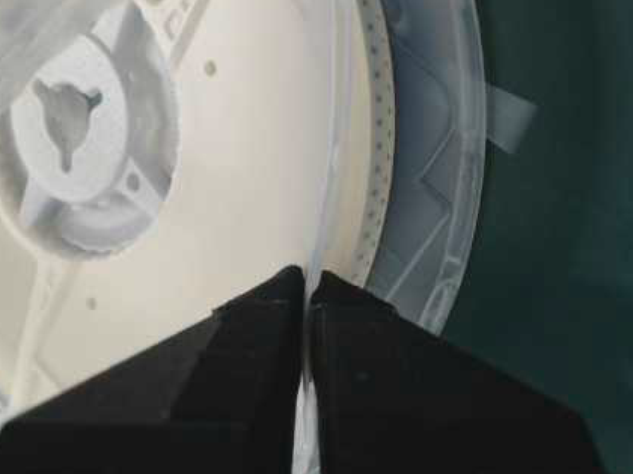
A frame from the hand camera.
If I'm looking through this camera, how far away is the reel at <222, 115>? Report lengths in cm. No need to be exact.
Approximately 19 cm.

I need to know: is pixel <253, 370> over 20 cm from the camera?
No.

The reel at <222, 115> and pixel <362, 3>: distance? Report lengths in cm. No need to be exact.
The distance is about 4 cm.

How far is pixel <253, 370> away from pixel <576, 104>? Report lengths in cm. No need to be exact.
8 cm

